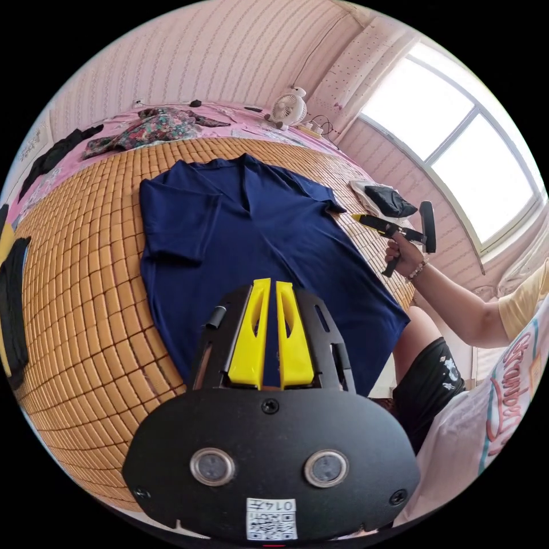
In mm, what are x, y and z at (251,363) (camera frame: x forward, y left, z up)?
(65, 11, -37)

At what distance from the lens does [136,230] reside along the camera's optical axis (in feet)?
0.606

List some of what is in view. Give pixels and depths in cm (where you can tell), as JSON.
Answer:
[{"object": "orange bamboo mat", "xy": [86, 286]}, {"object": "dark blue t-shirt", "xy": [245, 229], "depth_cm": 26.0}]

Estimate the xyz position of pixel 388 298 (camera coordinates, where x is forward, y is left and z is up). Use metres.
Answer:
(0.319, -0.255, -0.042)

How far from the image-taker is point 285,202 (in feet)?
1.091

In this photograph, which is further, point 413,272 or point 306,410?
point 413,272

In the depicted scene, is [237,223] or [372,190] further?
[372,190]

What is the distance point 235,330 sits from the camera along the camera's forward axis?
7.8 cm

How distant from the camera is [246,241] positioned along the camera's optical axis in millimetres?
249

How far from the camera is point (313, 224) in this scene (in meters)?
0.331

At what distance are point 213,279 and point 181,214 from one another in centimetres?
13.1

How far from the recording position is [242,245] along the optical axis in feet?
0.798

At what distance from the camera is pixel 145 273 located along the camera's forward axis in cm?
16.6

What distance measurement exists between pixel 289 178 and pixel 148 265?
376mm

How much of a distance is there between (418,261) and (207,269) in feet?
1.259

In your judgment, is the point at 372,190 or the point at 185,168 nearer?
the point at 185,168

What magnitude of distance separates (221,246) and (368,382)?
0.339 meters

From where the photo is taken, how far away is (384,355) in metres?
0.259
